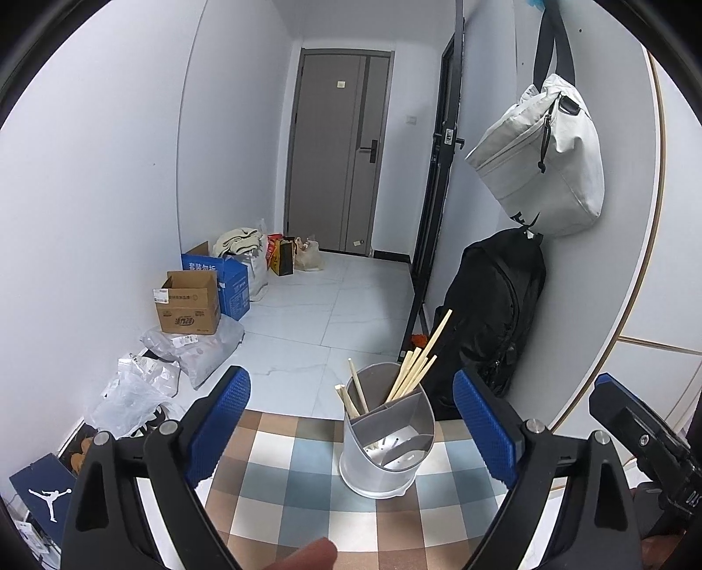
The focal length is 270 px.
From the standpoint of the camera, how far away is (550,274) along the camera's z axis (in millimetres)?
416

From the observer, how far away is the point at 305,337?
1.321m

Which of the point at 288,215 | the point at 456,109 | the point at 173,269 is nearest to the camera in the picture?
the point at 456,109

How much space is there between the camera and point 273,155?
2052 millimetres

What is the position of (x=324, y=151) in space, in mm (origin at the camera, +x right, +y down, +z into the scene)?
(-236, -1321, 2163)

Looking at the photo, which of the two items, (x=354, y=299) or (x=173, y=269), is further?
(x=354, y=299)

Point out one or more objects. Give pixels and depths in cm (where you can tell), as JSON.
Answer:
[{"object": "bench", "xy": [281, 474], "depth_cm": 32.4}, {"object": "utensil holder", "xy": [386, 443]}]

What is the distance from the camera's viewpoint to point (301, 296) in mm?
1703

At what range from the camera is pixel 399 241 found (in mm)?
2463

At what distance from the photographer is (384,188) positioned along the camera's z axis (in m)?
2.255

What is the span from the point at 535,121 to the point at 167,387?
4.086ft

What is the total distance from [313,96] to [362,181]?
0.947 metres

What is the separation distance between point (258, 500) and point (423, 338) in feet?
3.598

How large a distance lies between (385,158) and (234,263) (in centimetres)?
160.5

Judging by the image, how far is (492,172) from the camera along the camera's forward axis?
1.097 feet

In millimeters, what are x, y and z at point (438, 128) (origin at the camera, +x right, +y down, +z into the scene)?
(686, -1333, 1735)

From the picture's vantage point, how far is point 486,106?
0.725 m

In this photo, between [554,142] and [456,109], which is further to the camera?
[456,109]
